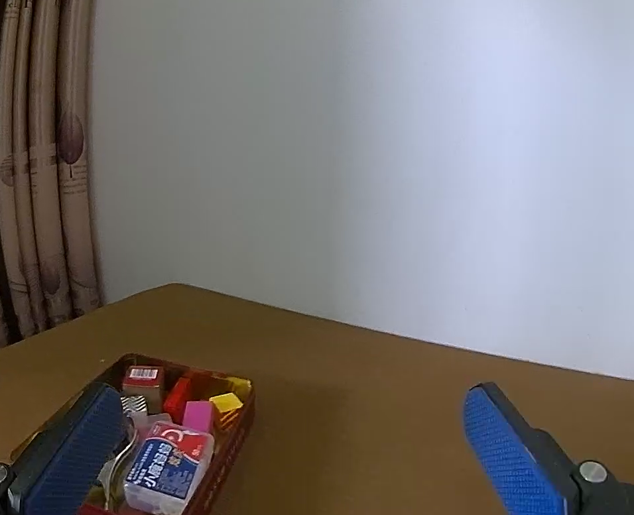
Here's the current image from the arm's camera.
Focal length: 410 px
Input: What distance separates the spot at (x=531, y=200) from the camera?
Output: about 566 mm
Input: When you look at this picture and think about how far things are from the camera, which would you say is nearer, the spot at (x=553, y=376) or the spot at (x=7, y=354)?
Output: the spot at (x=7, y=354)
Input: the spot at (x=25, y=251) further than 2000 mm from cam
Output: no
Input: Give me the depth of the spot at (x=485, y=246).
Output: about 620 mm
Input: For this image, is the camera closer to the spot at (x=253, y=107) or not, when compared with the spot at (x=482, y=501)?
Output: no
